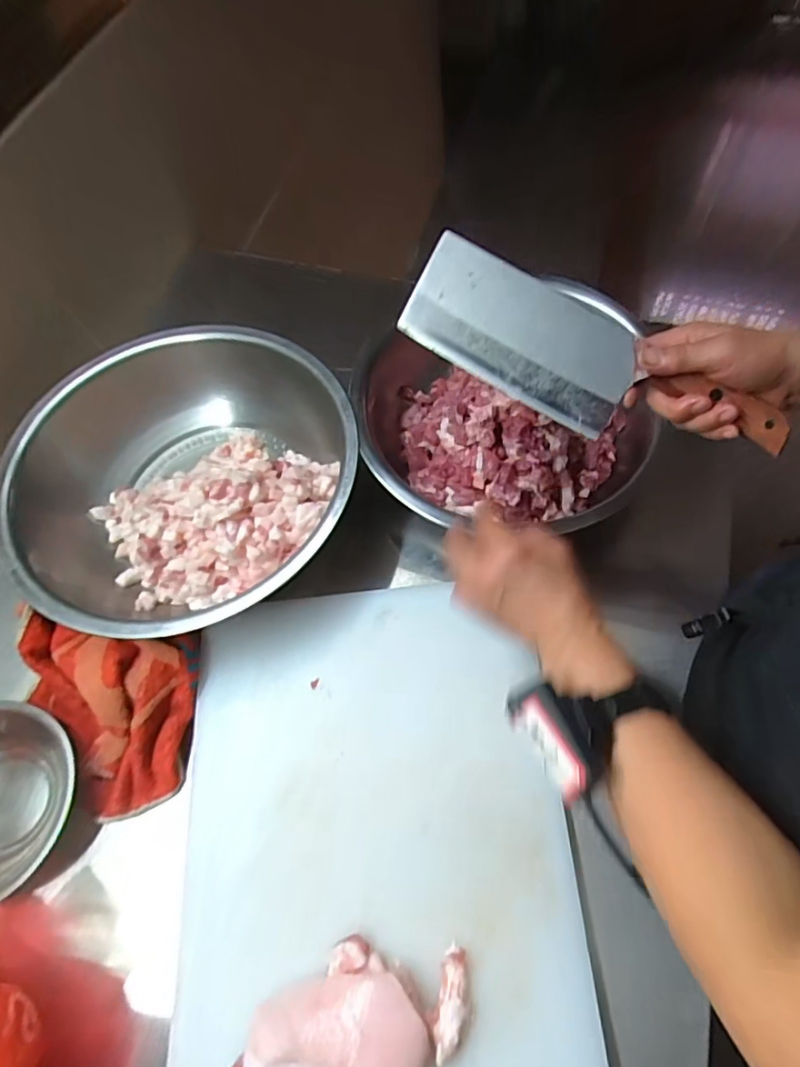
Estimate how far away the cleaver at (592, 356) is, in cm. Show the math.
Edges: (426, 260), (780, 452)
Physical size ≈ 31.0 cm
Apparent size = √((780 - 426)² + (452 - 260)²) = 403 px
Focal length ≈ 550 px
Distance from the camera = focal length · physical size / apparent size = 550 · 31.0 / 403 = 42.3 cm
